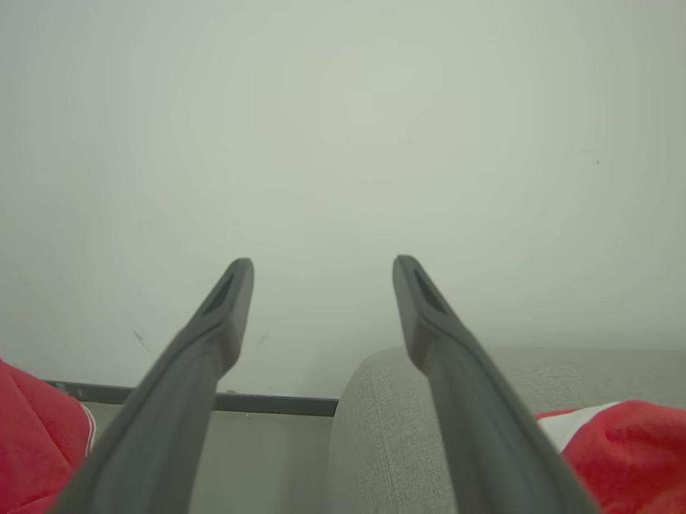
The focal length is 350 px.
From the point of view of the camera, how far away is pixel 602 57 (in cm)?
63.9

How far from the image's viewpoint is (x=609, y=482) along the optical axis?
0.665 ft

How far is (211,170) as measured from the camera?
663 mm

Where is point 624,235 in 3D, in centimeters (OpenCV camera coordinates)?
(56.6, -4.3, 75.8)

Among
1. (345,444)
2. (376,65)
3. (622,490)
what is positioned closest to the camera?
(622,490)

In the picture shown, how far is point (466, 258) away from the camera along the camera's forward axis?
2.493ft

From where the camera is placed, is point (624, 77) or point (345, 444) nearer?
point (345, 444)

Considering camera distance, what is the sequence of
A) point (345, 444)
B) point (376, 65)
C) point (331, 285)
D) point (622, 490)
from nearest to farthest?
1. point (622, 490)
2. point (345, 444)
3. point (376, 65)
4. point (331, 285)

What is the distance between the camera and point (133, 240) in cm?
69.3

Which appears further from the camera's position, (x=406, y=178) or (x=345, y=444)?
(x=406, y=178)

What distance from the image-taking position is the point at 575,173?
0.710 meters

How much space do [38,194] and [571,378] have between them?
96.4 centimetres

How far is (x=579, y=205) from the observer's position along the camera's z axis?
732 millimetres

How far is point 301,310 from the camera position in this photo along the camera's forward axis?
0.770 meters

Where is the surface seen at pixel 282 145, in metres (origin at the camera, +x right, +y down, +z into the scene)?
(-0.114, -0.207, 0.659)

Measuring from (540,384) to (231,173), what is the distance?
0.598m

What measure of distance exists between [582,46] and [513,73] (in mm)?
116

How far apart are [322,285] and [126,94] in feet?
1.703

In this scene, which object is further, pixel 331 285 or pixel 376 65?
pixel 331 285

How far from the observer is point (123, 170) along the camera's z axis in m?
0.650

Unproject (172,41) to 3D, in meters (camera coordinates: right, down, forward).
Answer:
(-0.292, -0.372, 0.589)

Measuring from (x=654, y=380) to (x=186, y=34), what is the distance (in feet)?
2.791

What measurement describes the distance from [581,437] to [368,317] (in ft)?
1.877
